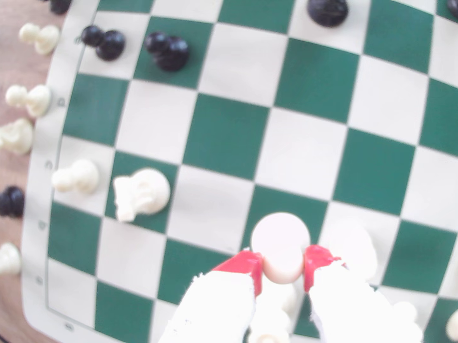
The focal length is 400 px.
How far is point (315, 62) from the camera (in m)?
0.185
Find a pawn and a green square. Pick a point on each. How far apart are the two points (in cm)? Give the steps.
Pawn: at (167, 47), depth ≈ 16.6 cm
Green square: at (320, 67), depth ≈ 18.5 cm
Offset across the image ≈ 7.2 cm
Depth offset = 18.5 − 16.6 = 1.9 cm
Straight-line distance = √(offset across the image² + depth offset²) = √(7.2² + 1.9²) = 7.4 cm
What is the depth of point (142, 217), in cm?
19.4
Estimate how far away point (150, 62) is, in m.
0.189
